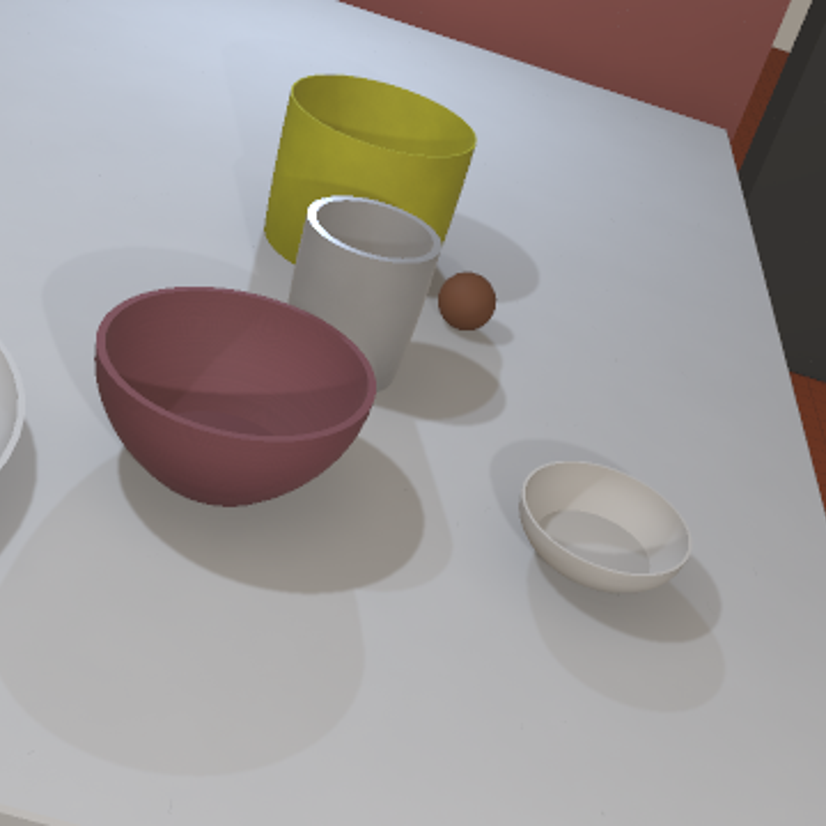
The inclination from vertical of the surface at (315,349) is 12°.
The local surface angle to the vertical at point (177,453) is 15°.
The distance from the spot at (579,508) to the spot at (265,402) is 18.4 cm.
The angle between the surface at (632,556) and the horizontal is 1°.
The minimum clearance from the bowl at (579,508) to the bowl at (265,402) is 9.2 cm.
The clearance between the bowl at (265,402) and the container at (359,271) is 3.4 cm.
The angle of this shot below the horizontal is 32°.
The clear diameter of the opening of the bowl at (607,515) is 9.2 cm.
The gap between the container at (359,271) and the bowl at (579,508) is 12.1 cm.
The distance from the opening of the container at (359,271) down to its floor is 9.1 cm.
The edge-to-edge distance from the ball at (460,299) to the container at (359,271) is 5.8 cm.
